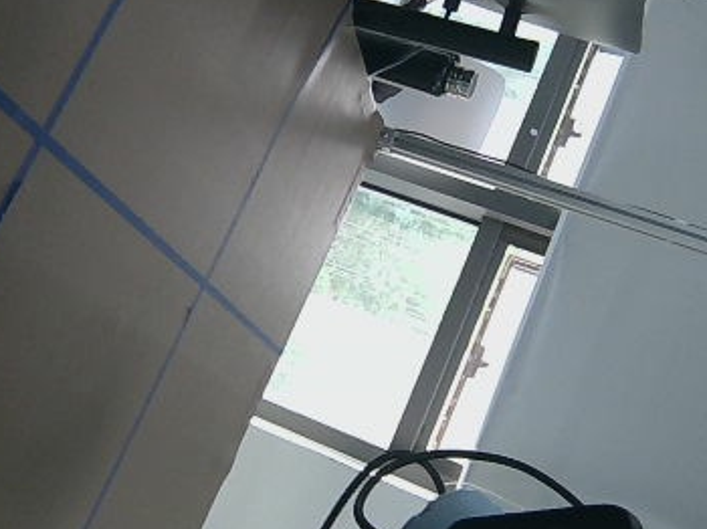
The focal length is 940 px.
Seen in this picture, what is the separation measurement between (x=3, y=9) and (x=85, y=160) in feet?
0.554

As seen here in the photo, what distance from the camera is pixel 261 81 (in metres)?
0.999

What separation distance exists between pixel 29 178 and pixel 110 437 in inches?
13.68

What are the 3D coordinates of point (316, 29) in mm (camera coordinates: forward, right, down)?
(1088, -43, -273)

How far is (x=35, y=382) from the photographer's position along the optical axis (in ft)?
2.576

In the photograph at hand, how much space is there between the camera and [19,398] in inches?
30.37

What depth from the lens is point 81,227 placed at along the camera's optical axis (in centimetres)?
76.9

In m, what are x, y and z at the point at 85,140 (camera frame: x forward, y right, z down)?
(0.727, -0.207, -0.096)

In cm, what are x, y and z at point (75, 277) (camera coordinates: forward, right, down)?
(79.6, -23.5, 1.1)

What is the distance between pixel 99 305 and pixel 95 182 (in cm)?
12.7

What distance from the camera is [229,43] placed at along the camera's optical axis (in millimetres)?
896

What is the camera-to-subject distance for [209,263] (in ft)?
3.345

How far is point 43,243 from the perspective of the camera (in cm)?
72.6

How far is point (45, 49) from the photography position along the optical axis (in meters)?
0.646

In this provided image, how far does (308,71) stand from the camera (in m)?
1.103

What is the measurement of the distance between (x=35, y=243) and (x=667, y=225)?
4.354 ft
